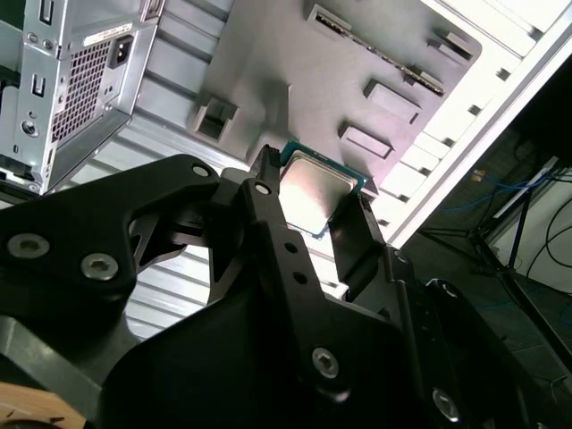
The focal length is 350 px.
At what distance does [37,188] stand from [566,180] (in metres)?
1.48

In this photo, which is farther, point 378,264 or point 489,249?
point 489,249

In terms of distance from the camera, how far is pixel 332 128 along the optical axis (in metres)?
0.36

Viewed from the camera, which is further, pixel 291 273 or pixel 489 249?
pixel 489 249

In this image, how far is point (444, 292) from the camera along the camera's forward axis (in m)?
0.12

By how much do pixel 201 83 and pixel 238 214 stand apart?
277 millimetres

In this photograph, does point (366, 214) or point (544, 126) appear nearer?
point (366, 214)

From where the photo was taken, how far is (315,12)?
0.28 meters

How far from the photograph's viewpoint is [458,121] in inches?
14.49

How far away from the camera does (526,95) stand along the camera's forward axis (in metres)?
0.35

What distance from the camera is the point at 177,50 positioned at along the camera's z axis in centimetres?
32.8

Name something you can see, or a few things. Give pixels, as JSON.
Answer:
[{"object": "dark floor", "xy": [545, 161]}]

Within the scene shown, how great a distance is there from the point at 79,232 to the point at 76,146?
0.24 metres

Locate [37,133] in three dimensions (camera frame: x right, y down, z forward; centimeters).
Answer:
(-13.7, -4.4, 19.3)

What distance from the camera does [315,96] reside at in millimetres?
345

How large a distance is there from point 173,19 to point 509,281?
123.6 cm

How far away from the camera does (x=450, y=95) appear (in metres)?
0.35

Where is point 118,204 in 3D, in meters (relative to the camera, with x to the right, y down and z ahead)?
(-0.038, -0.002, 0.081)
